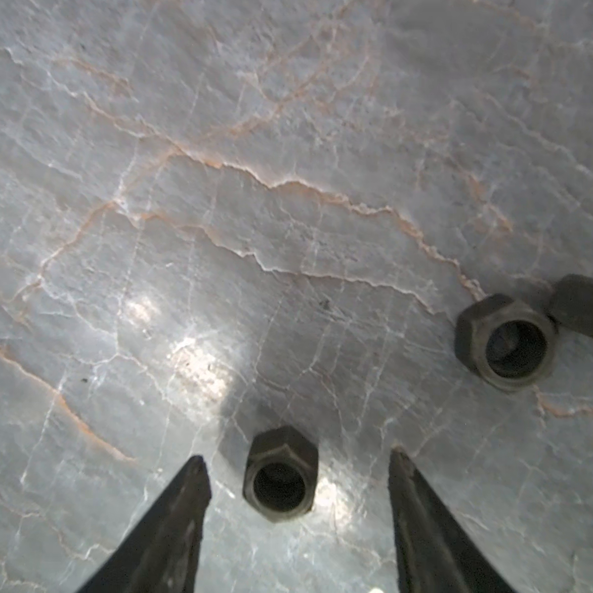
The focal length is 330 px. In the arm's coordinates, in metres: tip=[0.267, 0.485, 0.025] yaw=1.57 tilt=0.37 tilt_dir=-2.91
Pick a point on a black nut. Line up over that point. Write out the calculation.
Black nut: at (280, 476)
Spot straight below the gripper: (306, 482)
Gap right in the picture ≈ -0.008 m
Gap up in the picture ≈ -0.003 m
Picture right, in the arm's axes = (cos(yaw), sin(yaw)) = (cos(1.57), sin(1.57)) = (0.001, 1.000)
Picture up, in the arm's axes = (-sin(yaw), cos(yaw)) = (-1.000, 0.001)
Move = gap right × picture right + gap up × picture up = -0.008 × (0.001, 1.000) + (-0.003) × (-1.000, 0.001) = (0.003, -0.008) m
Goal = tip + move = (0.267, 0.485) + (0.003, -0.008) = (0.270, 0.477) m
Distance to move = √(0.003² + (-0.008)²) = 0.009 m
Lined up to begin with (within 0.02 m)? 0.009 < 0.02, so yes
